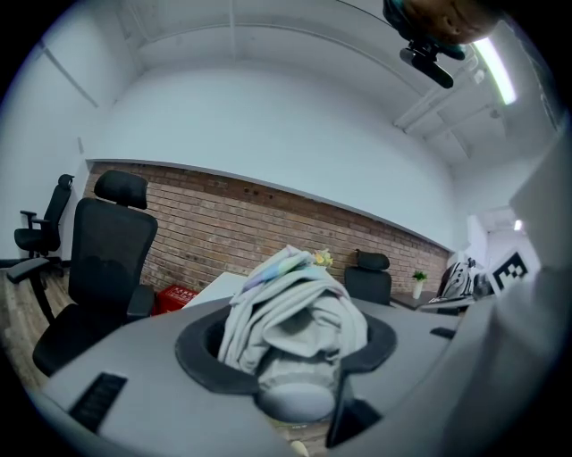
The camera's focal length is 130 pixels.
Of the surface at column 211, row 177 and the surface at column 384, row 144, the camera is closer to the surface at column 211, row 177.
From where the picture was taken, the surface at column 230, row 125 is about 88 cm away.
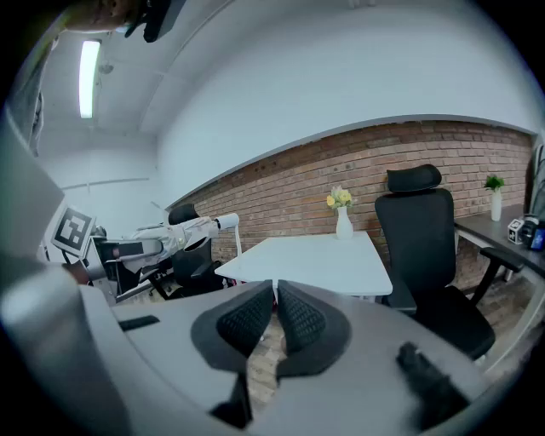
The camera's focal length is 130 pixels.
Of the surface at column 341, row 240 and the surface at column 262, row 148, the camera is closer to the surface at column 341, row 240.
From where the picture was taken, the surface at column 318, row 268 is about 51 cm away.
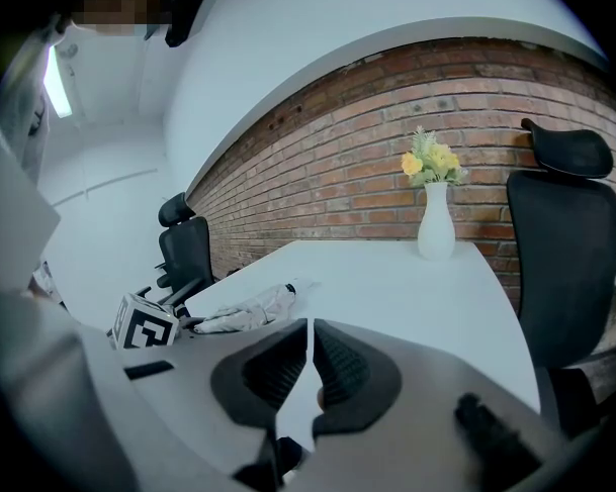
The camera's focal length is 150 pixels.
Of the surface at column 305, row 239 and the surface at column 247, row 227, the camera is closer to the surface at column 305, row 239.
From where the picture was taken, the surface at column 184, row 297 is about 51 cm away.
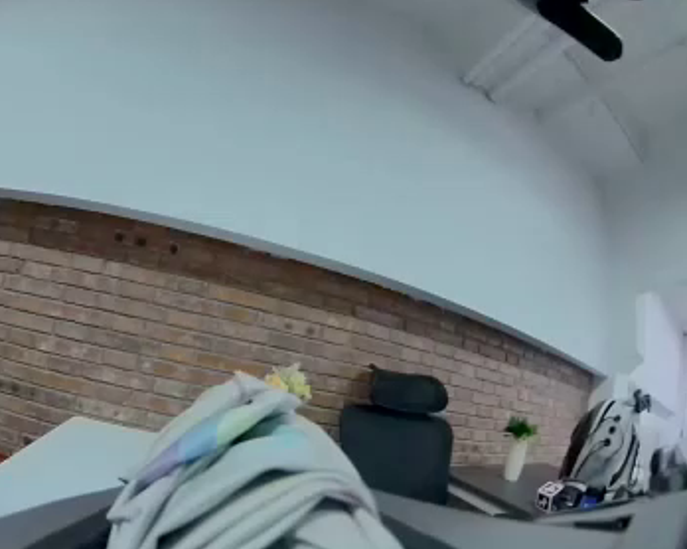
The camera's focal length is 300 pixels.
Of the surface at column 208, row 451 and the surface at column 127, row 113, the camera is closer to the surface at column 208, row 451.
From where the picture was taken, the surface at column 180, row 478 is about 5 cm away.
